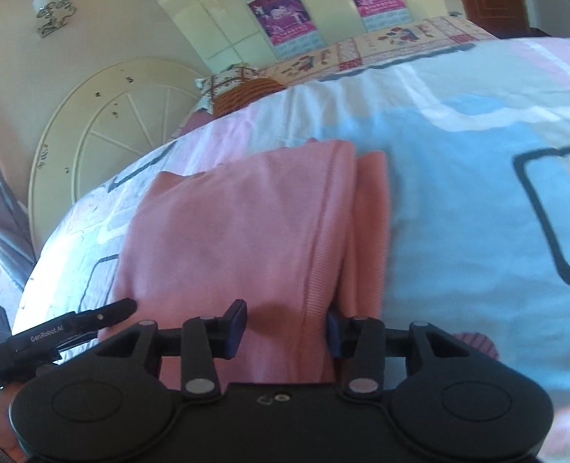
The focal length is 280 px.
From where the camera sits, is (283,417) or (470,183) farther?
(470,183)

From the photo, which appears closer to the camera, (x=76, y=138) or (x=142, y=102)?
(x=76, y=138)

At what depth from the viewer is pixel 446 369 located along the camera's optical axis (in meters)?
0.06

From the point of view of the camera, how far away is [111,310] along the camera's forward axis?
0.596 feet

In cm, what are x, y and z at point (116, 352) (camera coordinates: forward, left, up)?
(7.0, 5.3, -3.8)

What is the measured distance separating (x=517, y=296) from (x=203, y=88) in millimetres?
1750

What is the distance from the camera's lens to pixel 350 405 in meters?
0.05

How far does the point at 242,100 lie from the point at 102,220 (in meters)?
0.90

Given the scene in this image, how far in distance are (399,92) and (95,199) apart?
27.82 inches

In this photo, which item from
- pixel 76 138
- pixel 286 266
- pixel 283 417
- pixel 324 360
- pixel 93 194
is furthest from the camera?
pixel 76 138

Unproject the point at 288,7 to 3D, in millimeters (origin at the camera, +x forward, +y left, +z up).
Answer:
(1565, -29, 1663)

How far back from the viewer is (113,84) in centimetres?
114.2

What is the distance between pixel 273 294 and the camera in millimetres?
140

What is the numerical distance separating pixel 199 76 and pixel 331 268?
2.21m

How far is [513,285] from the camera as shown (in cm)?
11.0

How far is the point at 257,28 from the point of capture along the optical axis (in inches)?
67.48

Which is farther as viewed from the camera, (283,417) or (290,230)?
(290,230)

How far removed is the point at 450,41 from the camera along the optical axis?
862 millimetres

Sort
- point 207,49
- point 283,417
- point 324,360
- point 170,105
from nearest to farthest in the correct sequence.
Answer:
point 283,417, point 324,360, point 170,105, point 207,49

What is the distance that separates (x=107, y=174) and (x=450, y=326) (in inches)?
54.59

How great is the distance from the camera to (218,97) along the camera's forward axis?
4.180ft

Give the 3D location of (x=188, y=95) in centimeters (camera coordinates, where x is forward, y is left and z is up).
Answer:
(168.8, 66.9, 95.6)

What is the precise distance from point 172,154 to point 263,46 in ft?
6.25
